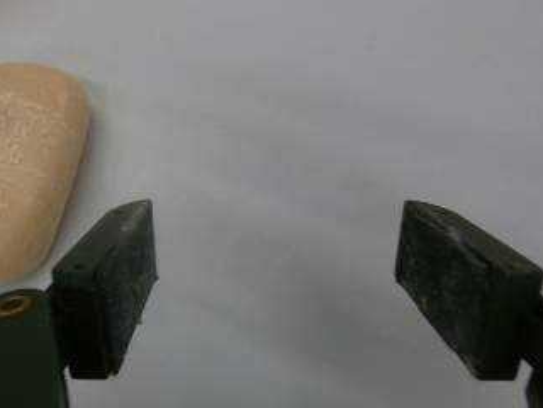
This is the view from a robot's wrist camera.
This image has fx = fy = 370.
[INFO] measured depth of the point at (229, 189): 5.6 inches.
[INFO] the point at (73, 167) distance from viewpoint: 5.2 inches.
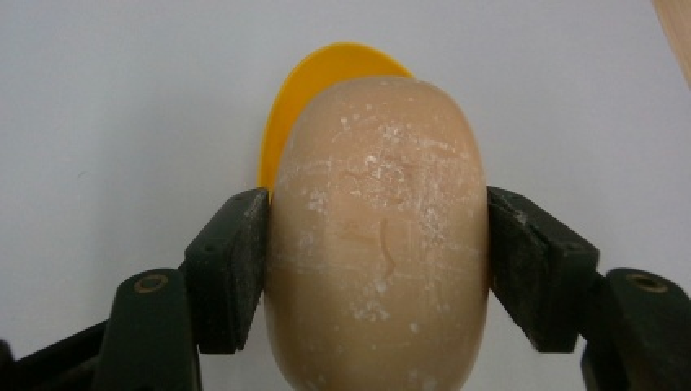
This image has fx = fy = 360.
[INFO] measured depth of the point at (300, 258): 3.1 inches.
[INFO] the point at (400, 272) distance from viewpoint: 2.9 inches.
